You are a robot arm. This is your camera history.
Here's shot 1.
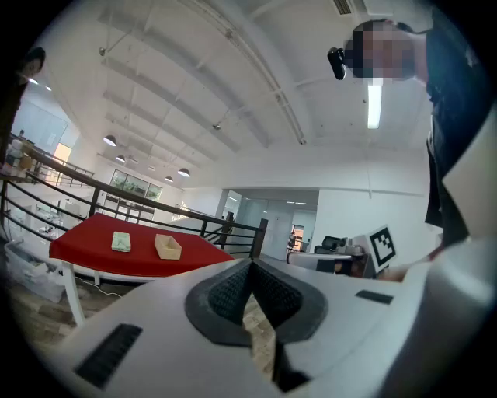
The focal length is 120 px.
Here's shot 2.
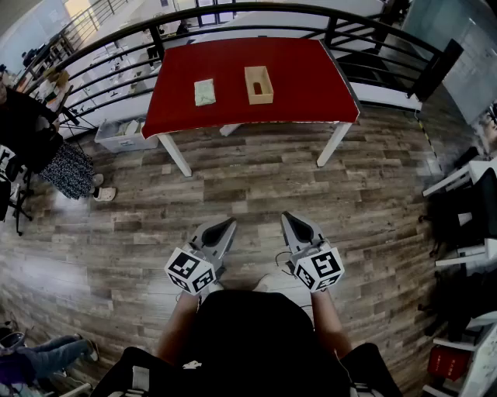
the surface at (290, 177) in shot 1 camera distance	288 cm
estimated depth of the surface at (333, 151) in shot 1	234 cm
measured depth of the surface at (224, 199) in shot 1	499 cm
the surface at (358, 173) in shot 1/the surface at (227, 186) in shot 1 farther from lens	The surface at (227, 186) in shot 1
